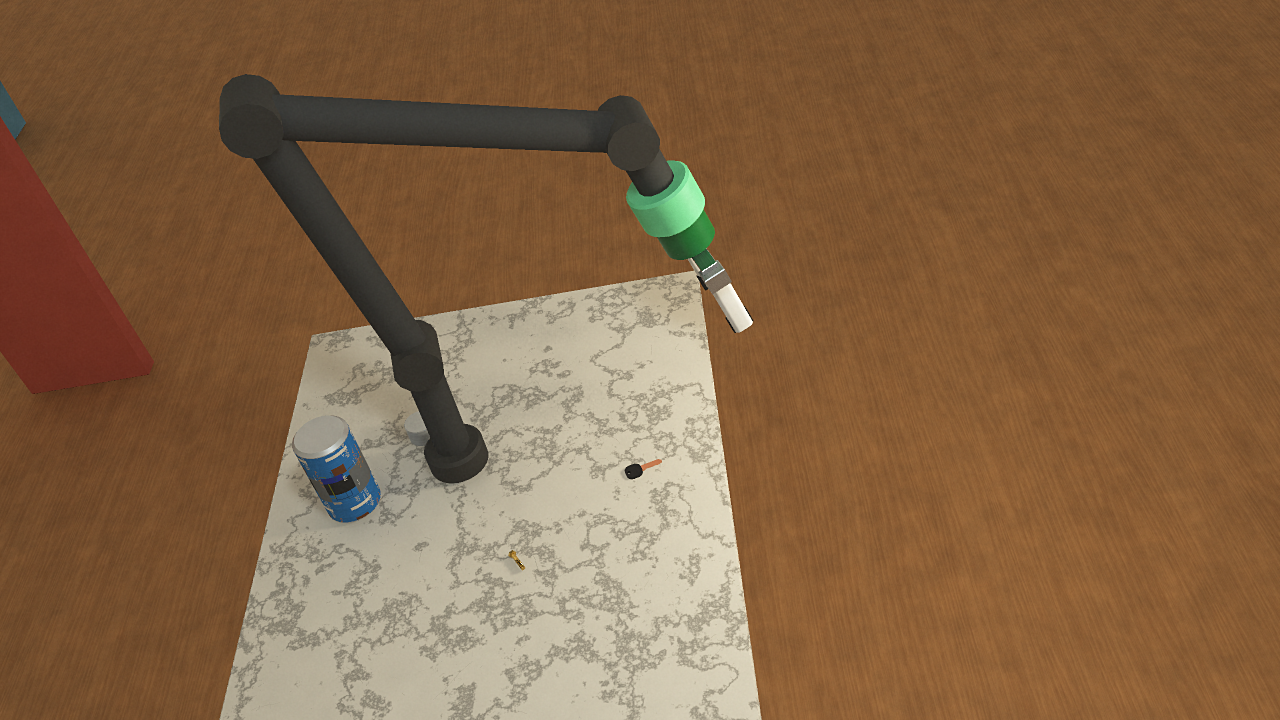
Let me know the depth of the key @ x=639, y=469. (in meters) Approx. 1.35 m.
How far does the camera sit from the surface at x=645, y=223, in meters? Approx. 1.24 m.
Does the gap between the lens and the can @ x=336, y=468 exceed 3 m? Nope.
Which of the surface at x=715, y=603 or the surface at x=5, y=550 is the shorter distance from the camera? The surface at x=715, y=603.
Where along the depth axis is the surface at x=413, y=394, counting from the camera, in meters? Approx. 1.31 m.
Looking at this photo, what's the depth of the surface at x=356, y=387, in meters? Approx. 1.55 m.
is the camera less than 3.7 m away from the surface at x=792, y=482 Yep.
Work out how far the surface at x=648, y=252 is from the camera's viewpoint. (in meters) Approx. 2.90 m.
